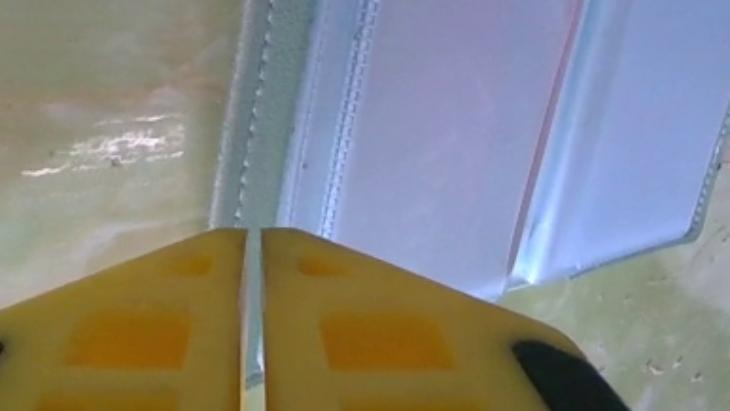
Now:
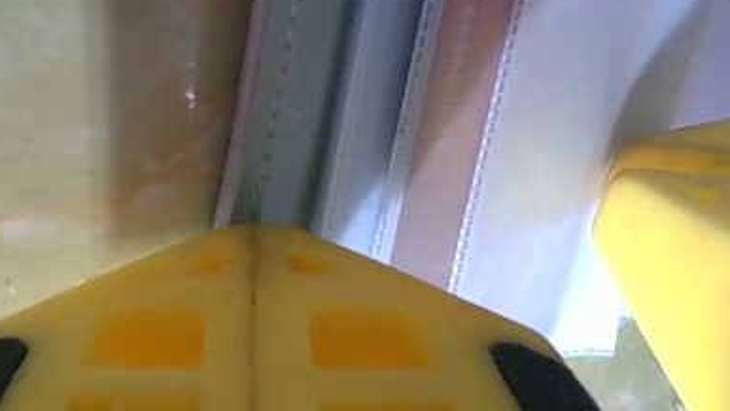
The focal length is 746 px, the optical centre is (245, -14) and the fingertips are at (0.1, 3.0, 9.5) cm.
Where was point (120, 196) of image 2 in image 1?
[139, 93]
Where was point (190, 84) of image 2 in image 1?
[195, 7]
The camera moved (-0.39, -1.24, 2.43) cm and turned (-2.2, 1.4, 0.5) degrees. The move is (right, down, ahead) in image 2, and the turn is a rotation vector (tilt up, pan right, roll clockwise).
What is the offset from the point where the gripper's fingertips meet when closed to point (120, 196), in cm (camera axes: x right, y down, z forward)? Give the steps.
Match in image 1: (139, 93)
Lens distortion: small
With the camera's turn undone = (139, 93) rotated by (2.2, -1.4, -0.5) degrees = (122, 65)
Disparity in y = 65 − 196 = -131 px
Pixels from centre = 65 − (-14) = 79 px
Depth = (focal length × move down − pixels from centre × move ahead) ÷ disparity = (746 × (-1.24) − 79 × 2.43) ÷ (-131) = (-925.04 − 191.97) ÷ (-131) = -1117.01 ÷ (-131) = 8.5 cm
Right of the camera = (x − centre x) × depth ÷ focal length = (120 − 245) × 8.5 ÷ 746 = -1.4 cm
Down from the camera = (y − centre y) × depth ÷ focal length = (196 − (-14)) × 8.5 ÷ 746 = 2.4 cm
From the fingertips = (right, down, depth) − fingertips = (-1.4, 2.4, 8.5) − (0.1, 3.0, 9.5) = (-1.5, -0.6, -1.0) cm
Would closing now pinch that exact spot? yes
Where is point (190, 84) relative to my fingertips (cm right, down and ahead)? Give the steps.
Match in image 1: (195, 7)
Lens distortion: small
With the camera's turn undone = (195, 7) rotated by (2.2, -1.4, -0.5) degrees = (177, -21)
Disparity in y = -21 − 84 = -105 px
Pixels from centre = -21 − (-14) = -7 px
Depth = (focal length × move down − pixels from centre × move ahead) ÷ disparity = (746 × (-1.24) − (-7) × 2.43) ÷ (-105) = (-925.04 − (-17.01)) ÷ (-105) = -908.03 ÷ (-105) = 8.6 cm
Right of the camera = (x − centre x) × depth ÷ focal length = (190 − 245) × 8.6 ÷ 746 = -0.6 cm
Down from the camera = (y − centre y) × depth ÷ focal length = (84 − (-14)) × 8.6 ÷ 746 = 1.1 cm
From the fingertips = (right, down, depth) − fingertips = (-0.6, 1.1, 8.6) − (0.1, 3.0, 9.5) = (-0.7, -1.9, -0.9) cm
Would closing now pinch that exact spot? no
